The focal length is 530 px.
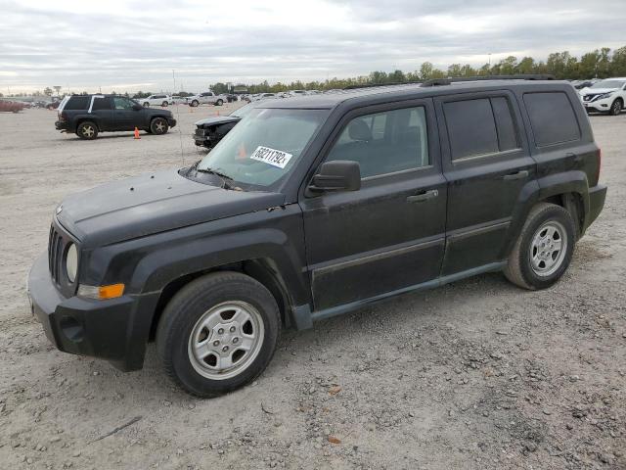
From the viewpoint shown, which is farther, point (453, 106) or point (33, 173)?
point (33, 173)

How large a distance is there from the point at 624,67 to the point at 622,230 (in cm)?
6961

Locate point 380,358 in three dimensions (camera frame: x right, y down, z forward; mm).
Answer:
(480, 873, 3707)

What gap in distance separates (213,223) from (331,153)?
96 cm

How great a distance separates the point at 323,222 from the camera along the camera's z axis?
11.3 feet

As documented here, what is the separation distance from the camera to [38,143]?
19.8 meters

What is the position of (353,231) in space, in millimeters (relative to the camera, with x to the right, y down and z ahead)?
(277, -23, 3586)

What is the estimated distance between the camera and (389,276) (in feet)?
12.5

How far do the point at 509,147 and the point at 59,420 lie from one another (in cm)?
379

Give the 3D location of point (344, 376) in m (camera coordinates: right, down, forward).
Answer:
(0.21, 0.94, 3.50)

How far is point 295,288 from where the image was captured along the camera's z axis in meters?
3.45

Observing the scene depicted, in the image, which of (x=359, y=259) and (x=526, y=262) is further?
(x=526, y=262)

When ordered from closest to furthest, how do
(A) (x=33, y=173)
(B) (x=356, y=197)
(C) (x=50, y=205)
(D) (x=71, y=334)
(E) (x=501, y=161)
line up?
(D) (x=71, y=334)
(B) (x=356, y=197)
(E) (x=501, y=161)
(C) (x=50, y=205)
(A) (x=33, y=173)

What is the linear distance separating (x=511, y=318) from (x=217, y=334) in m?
2.41

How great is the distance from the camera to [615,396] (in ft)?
10.3

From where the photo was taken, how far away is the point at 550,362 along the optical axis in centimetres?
355

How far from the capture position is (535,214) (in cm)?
449

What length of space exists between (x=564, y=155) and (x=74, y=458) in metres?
4.34

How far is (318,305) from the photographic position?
3.60 m

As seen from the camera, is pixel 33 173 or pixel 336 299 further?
pixel 33 173

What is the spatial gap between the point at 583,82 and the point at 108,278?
41.3 metres

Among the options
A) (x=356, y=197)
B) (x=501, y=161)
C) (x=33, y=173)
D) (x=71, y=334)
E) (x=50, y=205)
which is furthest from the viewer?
(x=33, y=173)

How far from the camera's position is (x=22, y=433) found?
300 cm
